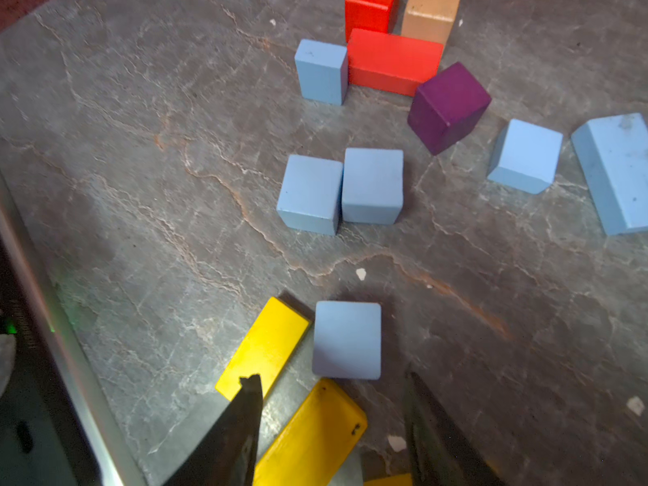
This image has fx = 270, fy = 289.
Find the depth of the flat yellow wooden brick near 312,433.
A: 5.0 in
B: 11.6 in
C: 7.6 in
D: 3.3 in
A
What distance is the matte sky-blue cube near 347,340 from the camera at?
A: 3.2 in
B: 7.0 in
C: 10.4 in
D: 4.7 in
D
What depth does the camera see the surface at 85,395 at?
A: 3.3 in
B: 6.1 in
B
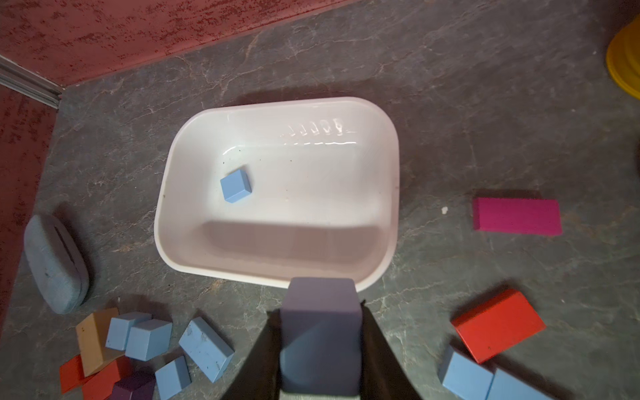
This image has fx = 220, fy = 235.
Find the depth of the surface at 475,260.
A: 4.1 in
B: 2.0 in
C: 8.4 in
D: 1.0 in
C
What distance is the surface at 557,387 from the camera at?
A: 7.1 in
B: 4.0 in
A
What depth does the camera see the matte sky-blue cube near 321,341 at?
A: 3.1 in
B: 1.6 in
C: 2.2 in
A
